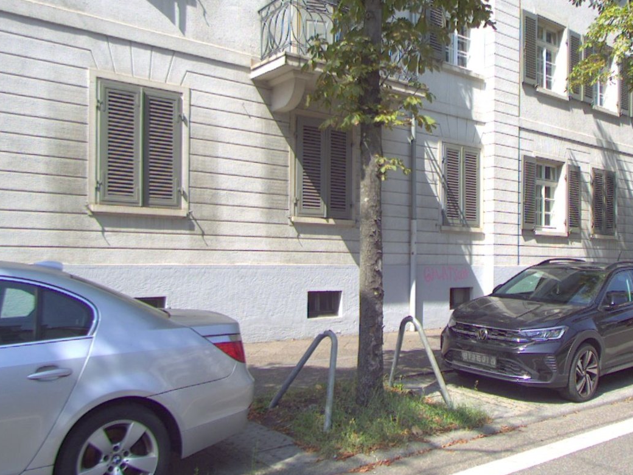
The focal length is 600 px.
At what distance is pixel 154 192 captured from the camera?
908 cm

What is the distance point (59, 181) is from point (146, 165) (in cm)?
121

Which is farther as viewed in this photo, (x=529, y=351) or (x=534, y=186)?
(x=534, y=186)

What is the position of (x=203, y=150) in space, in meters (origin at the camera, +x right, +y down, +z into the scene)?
(-1.73, -1.29, 9.56)

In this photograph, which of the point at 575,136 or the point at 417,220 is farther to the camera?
the point at 575,136

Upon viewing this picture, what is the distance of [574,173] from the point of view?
15.0 meters

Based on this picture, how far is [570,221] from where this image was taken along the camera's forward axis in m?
14.9

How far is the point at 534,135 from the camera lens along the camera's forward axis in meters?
14.1

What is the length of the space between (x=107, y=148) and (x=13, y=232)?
1.64 m

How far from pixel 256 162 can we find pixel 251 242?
4.19 ft

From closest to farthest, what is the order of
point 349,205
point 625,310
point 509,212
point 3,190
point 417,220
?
point 625,310 → point 3,190 → point 349,205 → point 417,220 → point 509,212

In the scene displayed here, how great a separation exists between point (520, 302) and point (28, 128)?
6.62 m

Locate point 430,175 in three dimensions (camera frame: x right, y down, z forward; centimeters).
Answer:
(236, -124, 1244)

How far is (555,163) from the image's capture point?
49.0 feet

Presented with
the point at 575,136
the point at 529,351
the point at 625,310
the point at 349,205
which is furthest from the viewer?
the point at 575,136

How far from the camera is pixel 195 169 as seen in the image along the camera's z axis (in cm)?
948

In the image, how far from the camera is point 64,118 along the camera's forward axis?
8462mm

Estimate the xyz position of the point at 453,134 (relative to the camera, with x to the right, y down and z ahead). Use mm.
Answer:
(2960, -2116, 12881)

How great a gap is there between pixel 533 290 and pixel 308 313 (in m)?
4.27

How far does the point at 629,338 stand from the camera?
23.0 feet

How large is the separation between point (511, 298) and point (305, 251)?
14.0 ft

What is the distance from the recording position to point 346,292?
36.3ft

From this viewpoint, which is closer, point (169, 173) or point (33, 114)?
point (33, 114)
